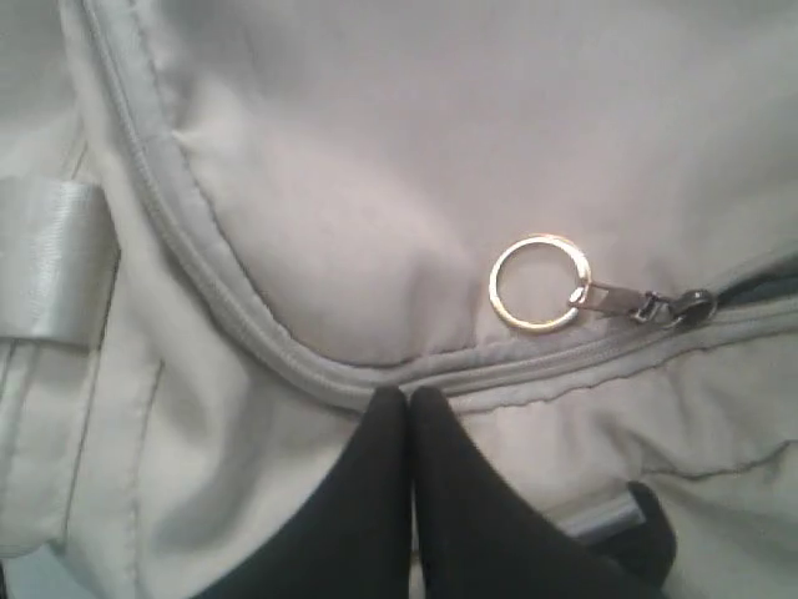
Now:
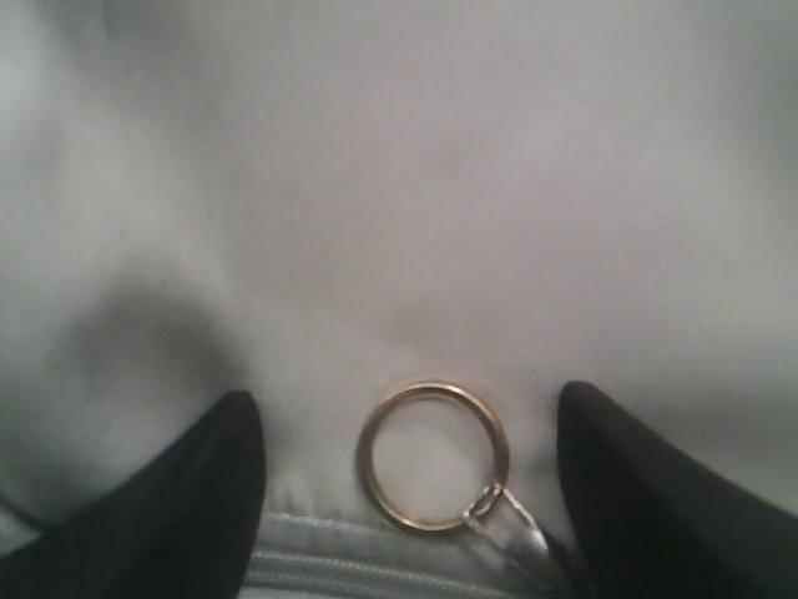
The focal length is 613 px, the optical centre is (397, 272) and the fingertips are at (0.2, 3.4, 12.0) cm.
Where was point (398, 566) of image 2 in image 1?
[541, 353]
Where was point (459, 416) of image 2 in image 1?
[547, 255]
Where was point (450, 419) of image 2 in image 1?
[542, 260]
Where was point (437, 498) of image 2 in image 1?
[549, 306]
